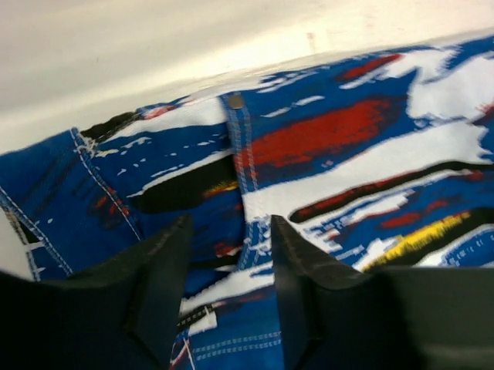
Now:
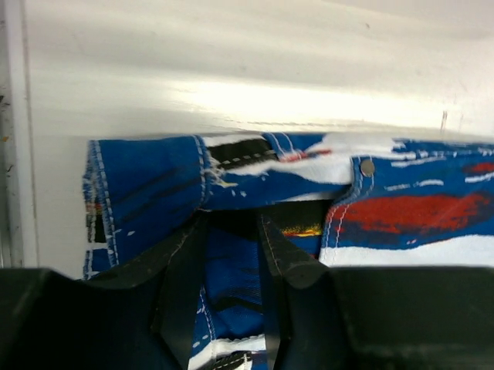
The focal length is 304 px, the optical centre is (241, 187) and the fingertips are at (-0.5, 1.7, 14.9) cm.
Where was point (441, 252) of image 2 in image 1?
[365, 166]
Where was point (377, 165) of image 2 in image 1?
[245, 97]
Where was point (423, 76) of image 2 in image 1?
[272, 8]
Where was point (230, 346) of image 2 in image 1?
[188, 303]
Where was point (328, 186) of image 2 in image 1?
[212, 132]
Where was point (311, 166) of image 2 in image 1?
[181, 115]
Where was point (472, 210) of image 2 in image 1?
[376, 116]
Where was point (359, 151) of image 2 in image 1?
[224, 90]
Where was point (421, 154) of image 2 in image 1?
[288, 76]
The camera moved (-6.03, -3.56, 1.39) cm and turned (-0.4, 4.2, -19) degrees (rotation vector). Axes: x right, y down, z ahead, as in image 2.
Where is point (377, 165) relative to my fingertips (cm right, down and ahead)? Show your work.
Same point in image 1: (245, 97)
Lens distortion: small
Without the rotation = (245, 97) rotated by (0.4, -4.2, 19) degrees = (253, 97)
Shift in x = 253 − 377 = -124 px
Pixels from centre = 253 − 241 = 12 px
Depth = (focal length × move right − pixels from centre × move ahead) / shift = (304 × (-6.03) − 12 × 1.39) / (-124) = (-1833.12 − 16.68) / (-124) = -1849.8 / (-124) = 14.9 cm
Right of the camera = (x − centre x) × depth / focal length = (377 − 241) × 14.9 / 304 = 6.7 cm
Down from the camera = (y − centre y) × depth / focal length = (165 − 187) × 14.9 / 304 = -1.1 cm
From the fingertips = (right, down, depth) − fingertips = (6.7, -1.1, 14.9) − (-0.5, 1.7, 14.9) = (7.2, -2.8, 0.0) cm
Between the fingers? no
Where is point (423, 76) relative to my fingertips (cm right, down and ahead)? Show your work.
Same point in image 1: (272, 8)
Lens distortion: small
Without the rotation = (272, 8) rotated by (0.4, -4.2, 19) degrees = (306, 23)
Shift in x = 306 − 423 = -117 px
Pixels from centre = 306 − 241 = 65 px
Depth = (focal length × move right − pixels from centre × move ahead) / shift = (304 × (-6.03) − 65 × 1.39) / (-117) = (-1833.12 − 90.35) / (-117) = -1923.47 / (-117) = 16.4 cm
Right of the camera ≈ 10.0 cm
Down from the camera ≈ -6.1 cm
From the fingertips = (right, down, depth) − fingertips = (10.0, -6.1, 16.4) − (-0.5, 1.7, 14.9) = (10.5, -7.8, 1.5) cm
Between the fingers? no
